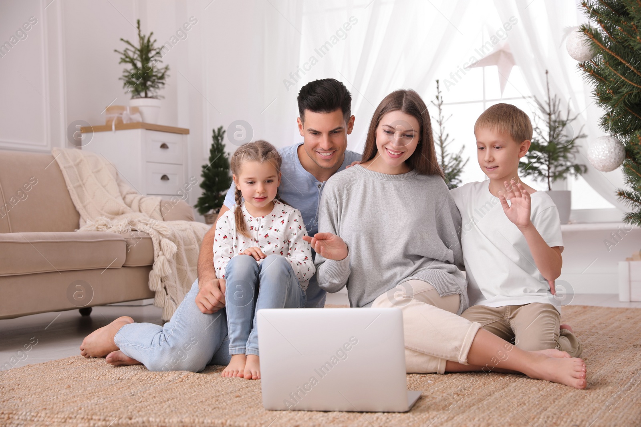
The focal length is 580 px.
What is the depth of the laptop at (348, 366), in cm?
102.1
